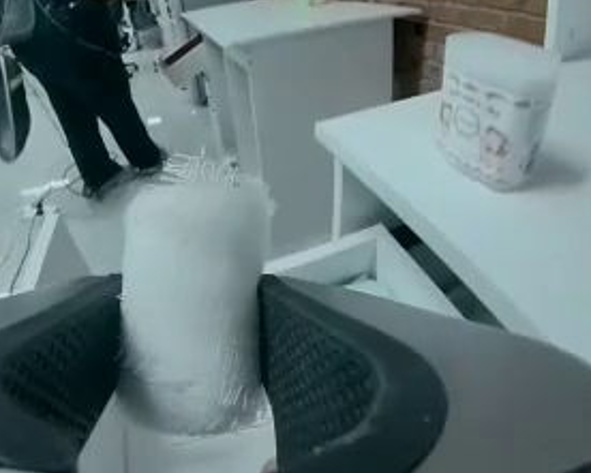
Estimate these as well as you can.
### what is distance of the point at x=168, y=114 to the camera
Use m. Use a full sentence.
The range from the camera to the point at x=168, y=114 is 2.086 m.

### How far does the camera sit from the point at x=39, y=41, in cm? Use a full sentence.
The point at x=39, y=41 sits 78.7 cm from the camera.

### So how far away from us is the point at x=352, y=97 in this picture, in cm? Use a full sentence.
The point at x=352, y=97 is at a depth of 89.7 cm.

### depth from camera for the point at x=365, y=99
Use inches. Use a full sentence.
The estimated depth of the point at x=365, y=99 from the camera is 36.2 in.

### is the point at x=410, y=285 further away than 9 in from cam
Yes

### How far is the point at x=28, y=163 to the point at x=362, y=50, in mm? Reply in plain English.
Straight-line distance, the point at x=28, y=163 to the point at x=362, y=50: 2201 mm.

